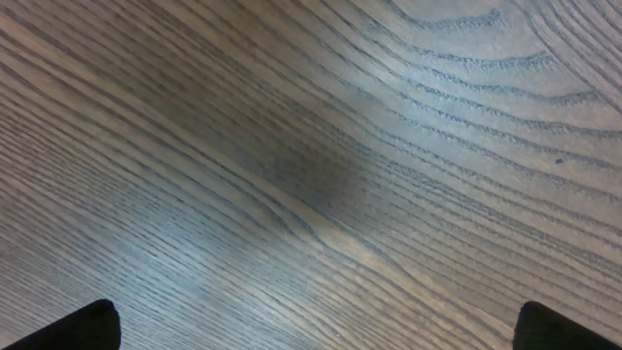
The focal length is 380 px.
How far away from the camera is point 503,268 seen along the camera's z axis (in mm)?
202

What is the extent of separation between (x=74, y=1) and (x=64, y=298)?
0.501 feet

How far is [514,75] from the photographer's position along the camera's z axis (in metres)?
0.173

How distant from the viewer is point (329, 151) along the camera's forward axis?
183 millimetres

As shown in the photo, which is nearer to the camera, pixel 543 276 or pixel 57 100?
pixel 57 100

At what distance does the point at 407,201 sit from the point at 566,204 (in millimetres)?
83

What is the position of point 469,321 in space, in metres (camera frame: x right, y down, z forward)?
(0.091, 0.084, 0.212)

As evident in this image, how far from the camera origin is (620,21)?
16.8 cm

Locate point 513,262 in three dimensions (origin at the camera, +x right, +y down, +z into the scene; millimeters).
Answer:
(110, 47, 202)

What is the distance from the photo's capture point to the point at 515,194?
190 mm

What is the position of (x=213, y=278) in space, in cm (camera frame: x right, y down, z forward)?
(-5.3, 5.6, 20.2)

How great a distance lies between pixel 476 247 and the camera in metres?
0.199

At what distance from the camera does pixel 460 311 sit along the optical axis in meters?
0.210

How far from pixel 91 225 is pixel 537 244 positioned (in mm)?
235

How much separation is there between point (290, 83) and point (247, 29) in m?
0.029

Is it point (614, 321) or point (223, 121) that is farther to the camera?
point (614, 321)

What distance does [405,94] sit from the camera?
0.176 m

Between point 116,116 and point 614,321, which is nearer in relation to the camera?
point 116,116

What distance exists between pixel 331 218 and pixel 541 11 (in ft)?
0.435

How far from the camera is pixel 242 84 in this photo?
0.570ft

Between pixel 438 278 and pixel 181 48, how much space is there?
17.3 centimetres
